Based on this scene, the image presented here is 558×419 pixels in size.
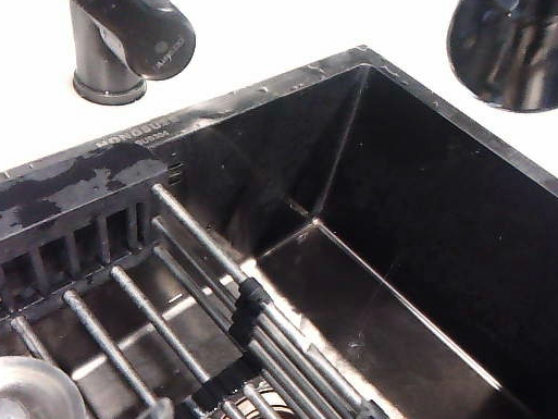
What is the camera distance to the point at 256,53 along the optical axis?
0.44 meters

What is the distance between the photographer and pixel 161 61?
28.3 centimetres

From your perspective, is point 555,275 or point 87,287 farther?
point 555,275

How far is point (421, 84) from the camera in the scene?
44.7cm

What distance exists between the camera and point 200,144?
0.36m

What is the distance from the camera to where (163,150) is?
1.101ft

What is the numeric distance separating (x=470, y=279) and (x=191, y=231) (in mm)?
291

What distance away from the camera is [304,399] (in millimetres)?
284

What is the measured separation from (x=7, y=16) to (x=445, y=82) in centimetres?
36.1

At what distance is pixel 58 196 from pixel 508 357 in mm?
416

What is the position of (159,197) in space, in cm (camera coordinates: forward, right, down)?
(31.2, -7.4, -0.7)

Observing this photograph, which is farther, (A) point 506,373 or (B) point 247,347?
(A) point 506,373

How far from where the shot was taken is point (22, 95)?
346mm

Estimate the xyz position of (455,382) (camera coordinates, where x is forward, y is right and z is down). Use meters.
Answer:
(0.477, 0.175, 0.172)

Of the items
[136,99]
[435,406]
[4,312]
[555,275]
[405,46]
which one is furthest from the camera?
[405,46]

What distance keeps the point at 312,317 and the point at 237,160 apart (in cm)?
19.3

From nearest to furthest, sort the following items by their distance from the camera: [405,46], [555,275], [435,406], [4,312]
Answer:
1. [4,312]
2. [555,275]
3. [435,406]
4. [405,46]

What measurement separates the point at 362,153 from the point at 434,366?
226mm

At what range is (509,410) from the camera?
0.46 metres

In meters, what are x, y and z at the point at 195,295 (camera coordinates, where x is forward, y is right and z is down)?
(0.342, -0.057, 0.059)

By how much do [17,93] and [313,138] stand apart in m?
0.24

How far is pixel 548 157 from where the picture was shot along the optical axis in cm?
41.6

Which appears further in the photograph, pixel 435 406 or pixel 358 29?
pixel 358 29
